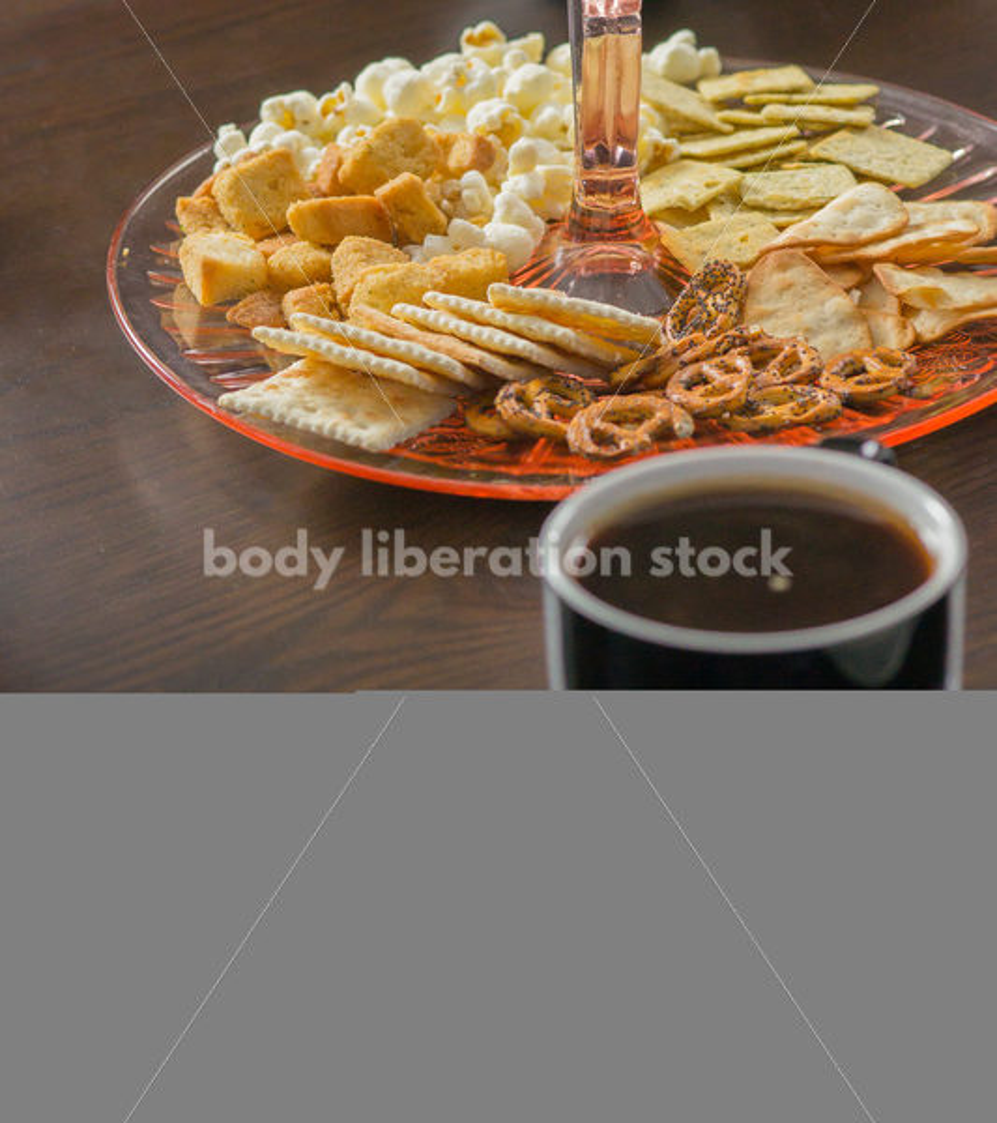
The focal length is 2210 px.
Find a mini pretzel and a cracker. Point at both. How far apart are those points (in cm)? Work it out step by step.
Mini pretzel: pixel (627, 425), depth ≈ 60.9 cm
Cracker: pixel (341, 405), depth ≈ 61.1 cm
Gap in the image plane ≈ 7.9 cm
Depth gap = 61.1 − 60.9 = 0.2 cm
Distance = √(gap in the image plane² + depth gap²) = √(7.9² + 0.2²) = 7.9 cm
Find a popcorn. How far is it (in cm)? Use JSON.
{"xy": [683, 58], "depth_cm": 82.6}
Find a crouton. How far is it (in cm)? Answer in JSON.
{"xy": [339, 219], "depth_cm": 70.9}
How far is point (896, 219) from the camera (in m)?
0.678
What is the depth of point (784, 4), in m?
0.938
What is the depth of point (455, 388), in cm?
62.3
